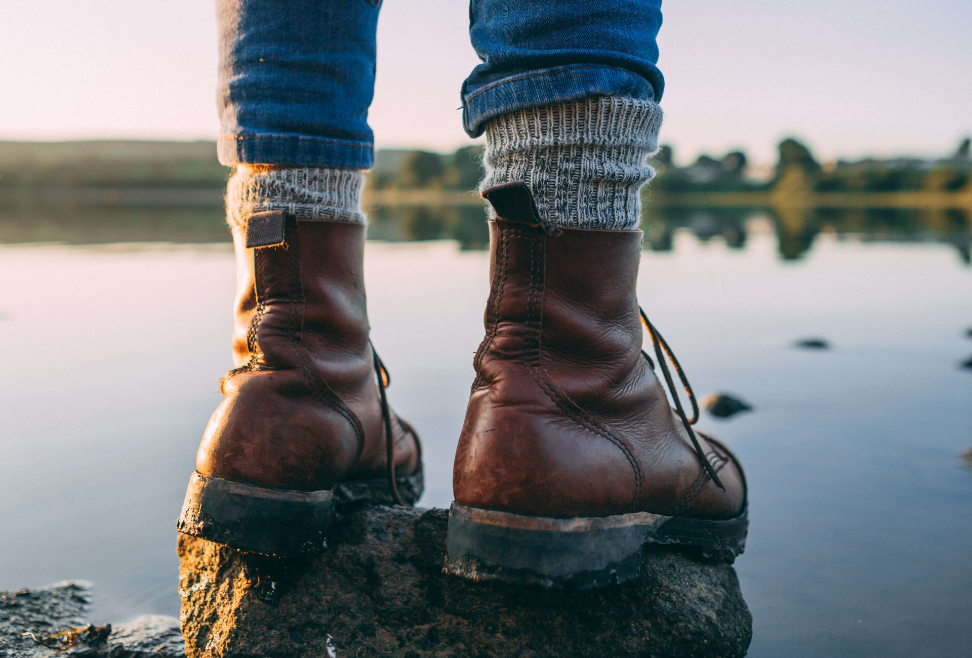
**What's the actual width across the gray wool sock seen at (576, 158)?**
3.7 inches

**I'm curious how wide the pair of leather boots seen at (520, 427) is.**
12.6 inches

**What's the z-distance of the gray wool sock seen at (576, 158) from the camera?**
22.7 inches

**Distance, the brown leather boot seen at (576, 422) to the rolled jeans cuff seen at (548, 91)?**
7.6 inches

